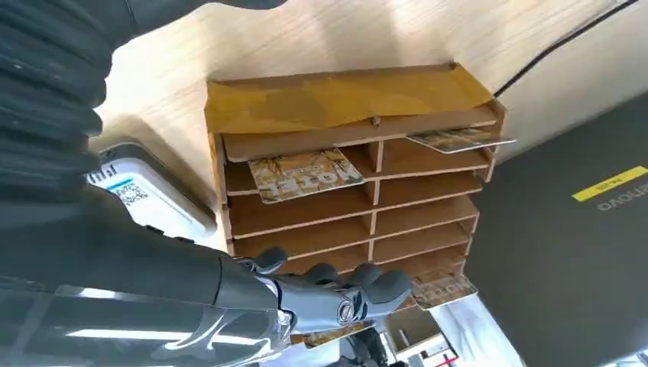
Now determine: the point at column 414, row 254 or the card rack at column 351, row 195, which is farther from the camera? the point at column 414, row 254
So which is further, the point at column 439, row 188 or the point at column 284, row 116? the point at column 439, row 188
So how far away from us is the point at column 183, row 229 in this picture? 11 inches
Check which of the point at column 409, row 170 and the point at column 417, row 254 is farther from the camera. the point at column 417, row 254
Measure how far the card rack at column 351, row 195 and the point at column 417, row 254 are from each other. 4 inches
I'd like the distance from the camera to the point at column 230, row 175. 7 inches
